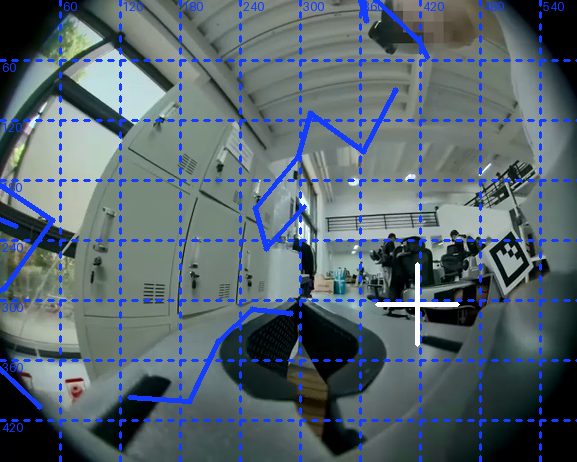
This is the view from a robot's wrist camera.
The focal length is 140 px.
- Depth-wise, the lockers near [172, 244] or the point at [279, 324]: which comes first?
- That would be the point at [279, 324].
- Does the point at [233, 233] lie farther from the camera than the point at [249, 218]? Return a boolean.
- False
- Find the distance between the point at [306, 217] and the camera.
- The camera is 458.5 centimeters from the point at [306, 217].
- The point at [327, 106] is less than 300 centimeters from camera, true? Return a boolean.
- True
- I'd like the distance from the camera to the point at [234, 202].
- 64.4 centimeters from the camera.
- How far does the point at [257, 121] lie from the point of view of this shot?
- It's 139.8 centimeters away.
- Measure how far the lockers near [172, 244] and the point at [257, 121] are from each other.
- About 174.8 centimeters, straight-line.
